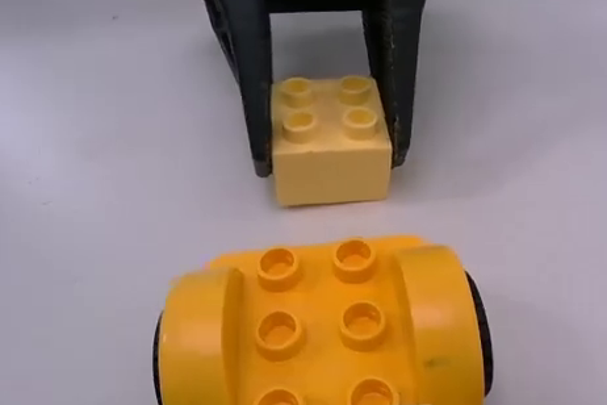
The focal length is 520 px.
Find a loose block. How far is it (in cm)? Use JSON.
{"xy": [330, 175], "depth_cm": 14.3}
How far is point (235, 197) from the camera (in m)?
0.159
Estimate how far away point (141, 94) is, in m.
0.202
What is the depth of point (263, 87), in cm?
13.0
